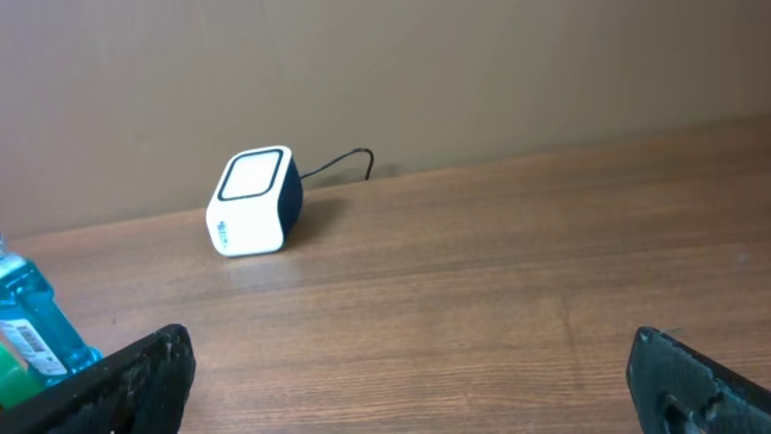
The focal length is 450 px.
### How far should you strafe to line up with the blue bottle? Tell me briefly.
Approximately 274 mm left.

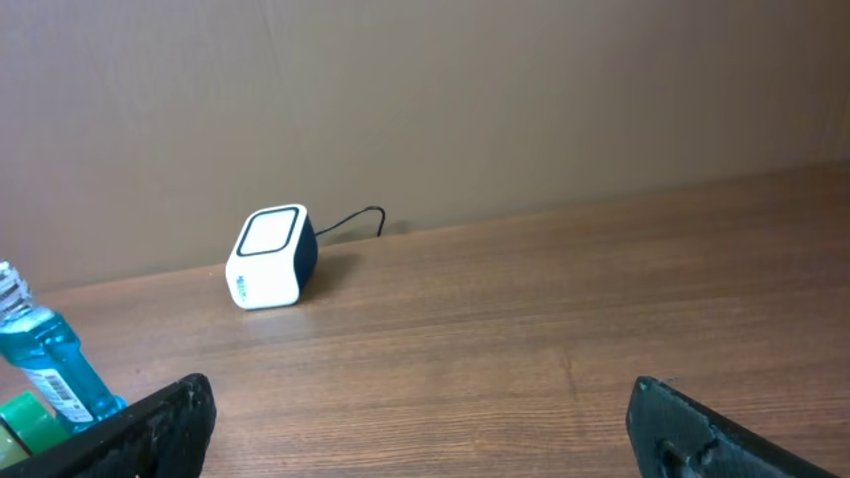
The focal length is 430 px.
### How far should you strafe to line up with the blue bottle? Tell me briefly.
Approximately 273 mm left.

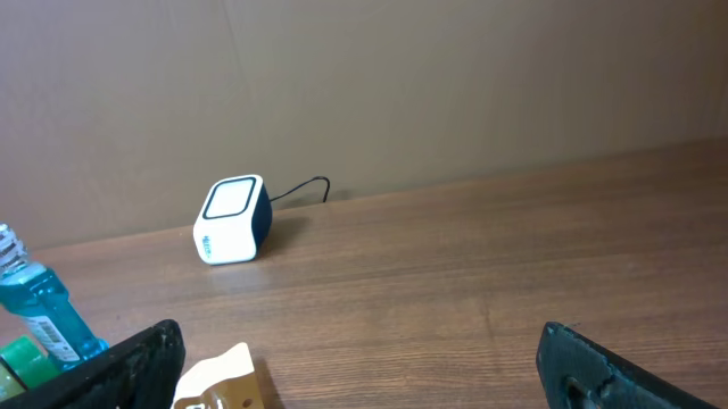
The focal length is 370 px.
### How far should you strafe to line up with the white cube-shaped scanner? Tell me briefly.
Approximately 178 mm left.

